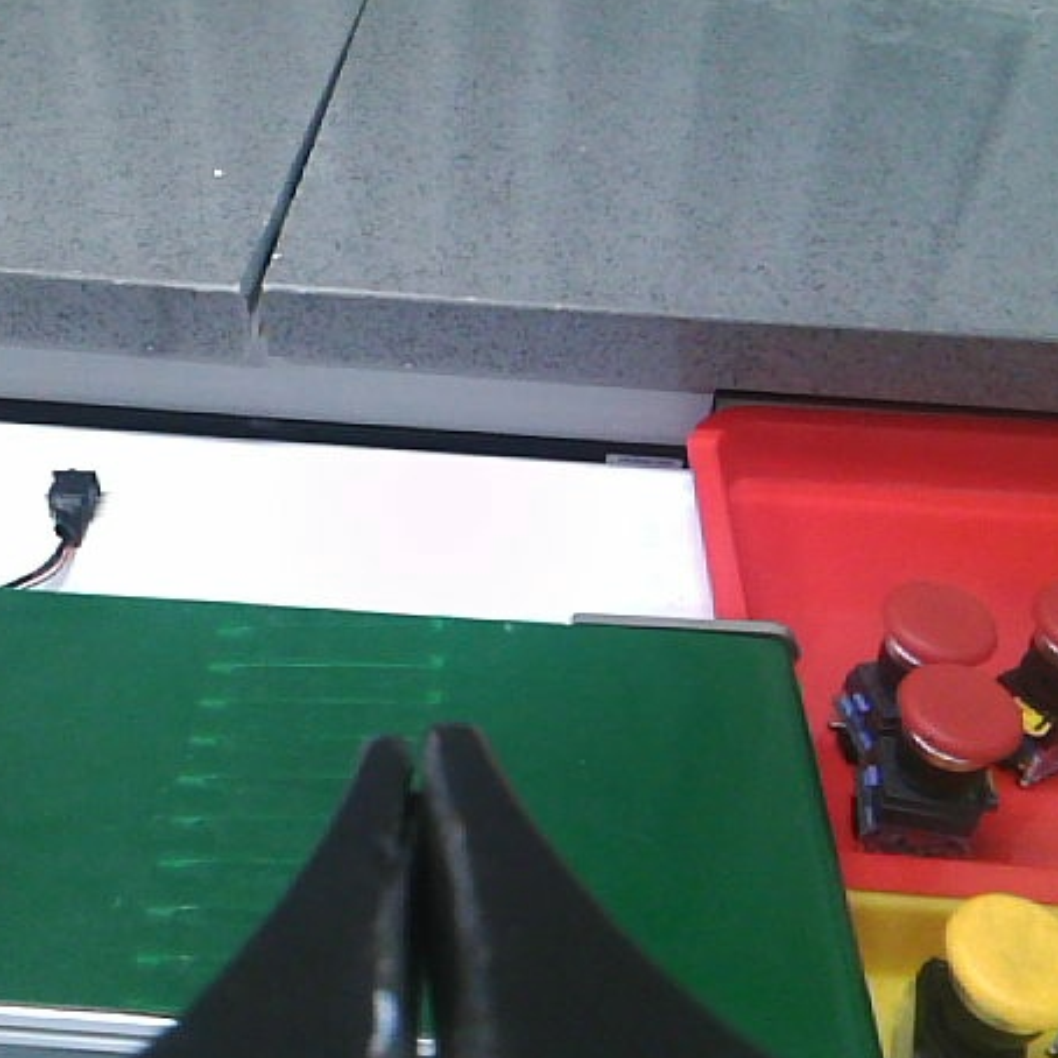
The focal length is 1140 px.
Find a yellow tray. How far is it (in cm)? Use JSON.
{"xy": [900, 926], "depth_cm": 37.4}
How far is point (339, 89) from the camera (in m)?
0.685
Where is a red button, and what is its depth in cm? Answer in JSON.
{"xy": [937, 623], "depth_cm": 39.6}
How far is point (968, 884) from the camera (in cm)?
37.4
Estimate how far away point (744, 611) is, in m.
0.464
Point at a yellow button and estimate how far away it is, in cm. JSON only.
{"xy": [1019, 965], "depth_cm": 30.8}
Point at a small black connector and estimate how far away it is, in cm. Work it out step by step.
Position in the image: (73, 490)
Edges: (75, 471), (75, 546)
Span in pixels = 546 - 471 = 75 px
Actual span: about 3.7 cm
Depth = focal length * actual span / span in pixels = 1140 * 3.7 / 75 = 56.2 cm
